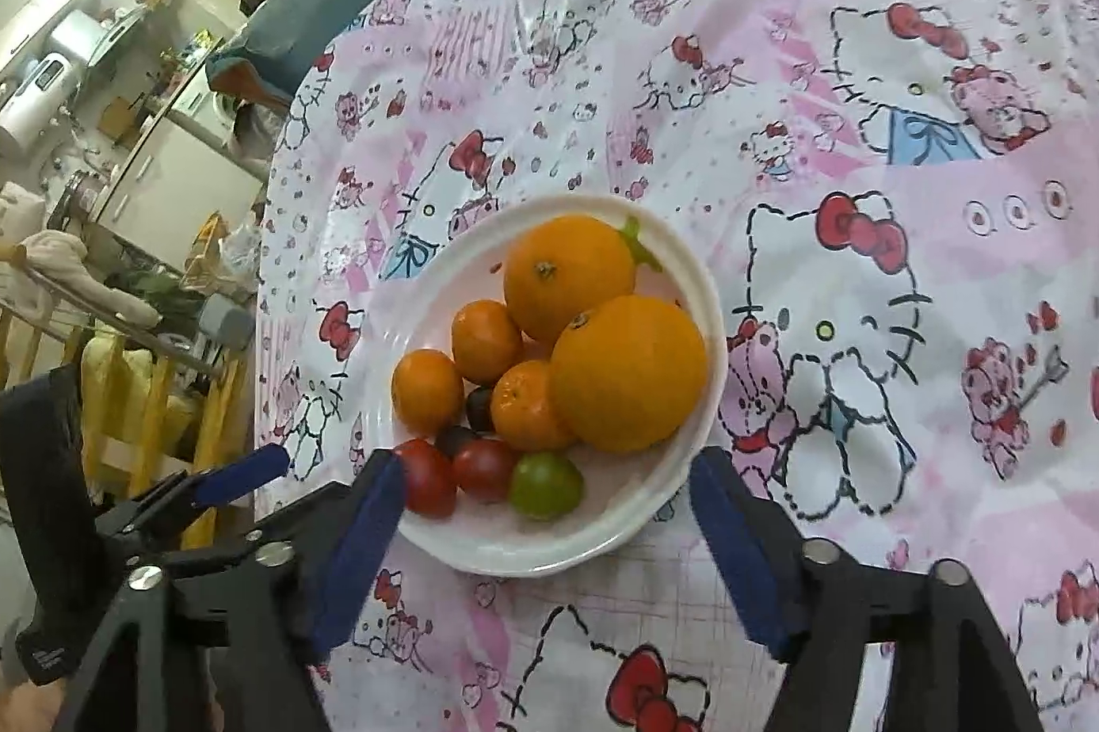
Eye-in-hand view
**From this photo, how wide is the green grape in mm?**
about 32 millimeters

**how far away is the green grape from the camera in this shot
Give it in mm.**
about 197 millimeters

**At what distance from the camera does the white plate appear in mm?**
about 205 millimeters

